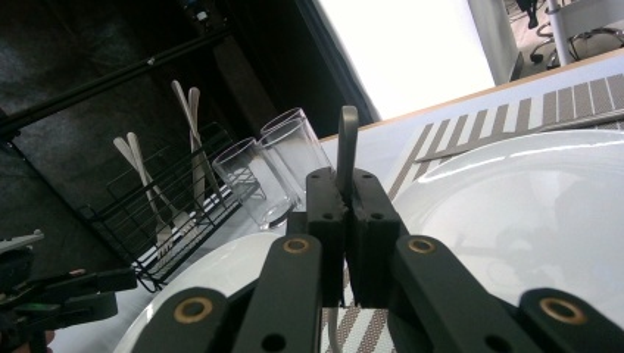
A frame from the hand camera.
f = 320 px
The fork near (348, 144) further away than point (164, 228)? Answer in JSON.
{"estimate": false}
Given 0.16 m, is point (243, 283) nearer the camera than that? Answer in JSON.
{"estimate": false}
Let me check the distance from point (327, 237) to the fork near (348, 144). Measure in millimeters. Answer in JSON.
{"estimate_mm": 27}
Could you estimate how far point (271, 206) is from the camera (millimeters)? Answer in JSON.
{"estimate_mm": 399}
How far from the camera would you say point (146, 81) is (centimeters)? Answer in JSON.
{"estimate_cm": 127.6}
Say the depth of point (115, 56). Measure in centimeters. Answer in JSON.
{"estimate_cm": 121.7}
